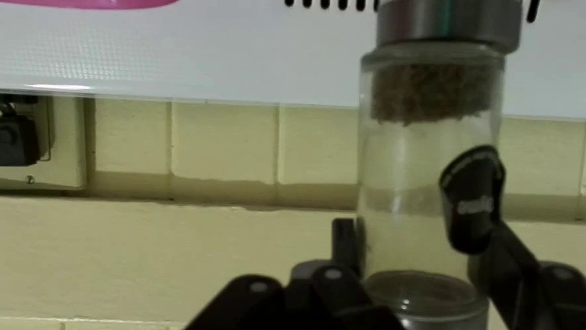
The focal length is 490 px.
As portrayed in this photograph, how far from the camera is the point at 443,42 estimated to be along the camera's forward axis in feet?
0.467

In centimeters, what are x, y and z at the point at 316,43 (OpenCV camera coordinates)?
(1.6, -7.7, 31.6)

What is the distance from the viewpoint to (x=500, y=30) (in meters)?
0.142

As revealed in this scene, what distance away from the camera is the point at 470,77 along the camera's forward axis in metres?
0.141

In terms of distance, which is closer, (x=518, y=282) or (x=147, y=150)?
(x=518, y=282)

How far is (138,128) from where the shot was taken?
39.0cm

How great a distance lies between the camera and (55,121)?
380 mm

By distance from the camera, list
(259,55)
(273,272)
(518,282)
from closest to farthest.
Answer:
(518,282)
(259,55)
(273,272)

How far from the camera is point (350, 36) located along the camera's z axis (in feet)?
1.029

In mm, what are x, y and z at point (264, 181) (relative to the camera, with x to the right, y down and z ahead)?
(-22, 13, 389)

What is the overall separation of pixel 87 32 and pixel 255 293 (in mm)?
266

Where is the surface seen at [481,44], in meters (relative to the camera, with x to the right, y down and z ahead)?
(0.056, -0.035, 0.143)

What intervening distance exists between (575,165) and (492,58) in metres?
0.291

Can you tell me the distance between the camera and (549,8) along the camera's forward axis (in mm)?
306

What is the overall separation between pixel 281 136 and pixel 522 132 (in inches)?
7.53

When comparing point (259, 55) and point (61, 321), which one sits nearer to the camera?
point (259, 55)

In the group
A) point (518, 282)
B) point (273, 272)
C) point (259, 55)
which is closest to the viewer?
point (518, 282)

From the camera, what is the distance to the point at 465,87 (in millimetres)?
141

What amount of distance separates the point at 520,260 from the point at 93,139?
343mm

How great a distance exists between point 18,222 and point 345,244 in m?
0.327

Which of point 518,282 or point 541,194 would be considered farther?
point 541,194

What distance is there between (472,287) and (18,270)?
358mm

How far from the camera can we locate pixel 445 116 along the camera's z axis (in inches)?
5.61
